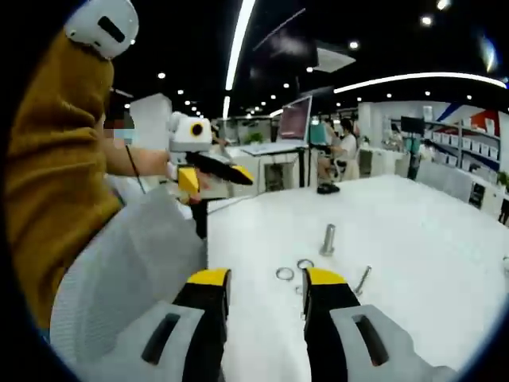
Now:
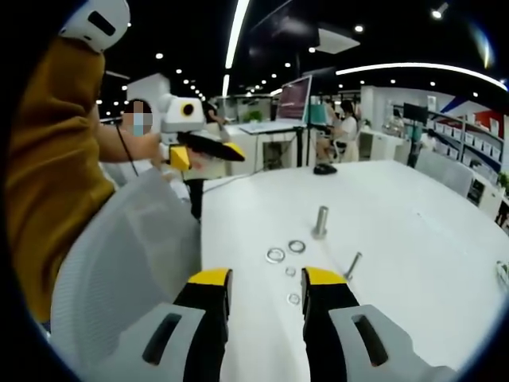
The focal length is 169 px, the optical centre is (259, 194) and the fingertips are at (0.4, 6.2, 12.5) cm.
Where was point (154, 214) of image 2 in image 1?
[158, 235]
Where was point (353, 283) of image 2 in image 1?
[363, 297]
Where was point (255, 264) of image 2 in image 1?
[264, 282]
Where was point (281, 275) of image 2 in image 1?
[291, 293]
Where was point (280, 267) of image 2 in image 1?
[289, 286]
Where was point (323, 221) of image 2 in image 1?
[330, 239]
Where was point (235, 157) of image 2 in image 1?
[241, 179]
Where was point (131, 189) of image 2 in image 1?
[137, 207]
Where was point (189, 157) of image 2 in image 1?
[198, 179]
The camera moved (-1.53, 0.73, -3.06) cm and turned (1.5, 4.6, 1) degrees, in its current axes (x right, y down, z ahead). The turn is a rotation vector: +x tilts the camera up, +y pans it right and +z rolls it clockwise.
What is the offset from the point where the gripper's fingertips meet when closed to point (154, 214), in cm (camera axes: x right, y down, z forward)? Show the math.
In image 1: (158, 235)
Lens distortion: too large to triangulate
Depth by eye ≈ 25.8 cm
Right of the camera ≈ -18.8 cm
Down from the camera ≈ 3.5 cm
From the fingertips = (right, down, depth) − fingertips = (-18.8, 3.5, 25.8) − (0.4, 6.2, 12.5) = (-19.2, -2.7, 13.3) cm
Between the fingers? no
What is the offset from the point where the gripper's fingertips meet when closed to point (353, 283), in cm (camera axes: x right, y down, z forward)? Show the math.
In image 1: (363, 297)
Lens distortion: too large to triangulate
Depth by eye ≈ 21.1 cm
Right of the camera ≈ 14.9 cm
Down from the camera ≈ 14.1 cm
From the fingertips = (right, down, depth) − fingertips = (14.9, 14.1, 21.1) − (0.4, 6.2, 12.5) = (14.5, 7.9, 8.6) cm
Between the fingers? no
